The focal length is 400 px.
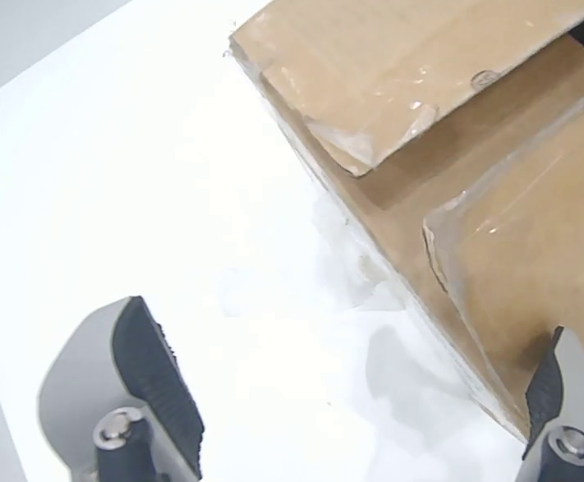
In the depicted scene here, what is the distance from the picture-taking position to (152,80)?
0.429 m

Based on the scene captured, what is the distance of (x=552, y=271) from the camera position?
4.35 inches

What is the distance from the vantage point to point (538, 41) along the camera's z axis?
14.9 centimetres

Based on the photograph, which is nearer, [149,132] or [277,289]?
[277,289]

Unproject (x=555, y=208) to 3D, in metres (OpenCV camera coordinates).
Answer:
(0.076, -0.010, 0.106)

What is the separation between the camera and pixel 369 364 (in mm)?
308

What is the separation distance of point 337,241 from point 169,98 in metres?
0.220

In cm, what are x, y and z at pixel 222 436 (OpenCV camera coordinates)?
(-6.2, 16.7, 32.6)

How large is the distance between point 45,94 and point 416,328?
44.5cm

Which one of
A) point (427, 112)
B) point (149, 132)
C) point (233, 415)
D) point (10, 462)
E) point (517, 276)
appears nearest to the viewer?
point (517, 276)

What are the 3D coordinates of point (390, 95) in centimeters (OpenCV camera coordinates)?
(3.9, -5.7, 16.1)

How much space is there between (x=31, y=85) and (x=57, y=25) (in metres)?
1.093

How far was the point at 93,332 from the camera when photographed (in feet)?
0.303

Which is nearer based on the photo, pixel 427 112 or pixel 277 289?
pixel 427 112

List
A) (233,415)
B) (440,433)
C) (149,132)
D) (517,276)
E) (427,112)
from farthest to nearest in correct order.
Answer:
(149,132)
(233,415)
(440,433)
(427,112)
(517,276)

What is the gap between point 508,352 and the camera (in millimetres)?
112

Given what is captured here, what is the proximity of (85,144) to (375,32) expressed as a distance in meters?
0.349

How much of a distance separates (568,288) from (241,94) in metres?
0.348

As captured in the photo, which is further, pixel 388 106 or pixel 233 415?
pixel 233 415

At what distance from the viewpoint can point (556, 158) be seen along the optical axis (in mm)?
103

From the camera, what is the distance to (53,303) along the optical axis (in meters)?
0.400

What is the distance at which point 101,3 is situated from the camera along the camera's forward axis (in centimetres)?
132.9

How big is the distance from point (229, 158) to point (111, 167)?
12.1cm
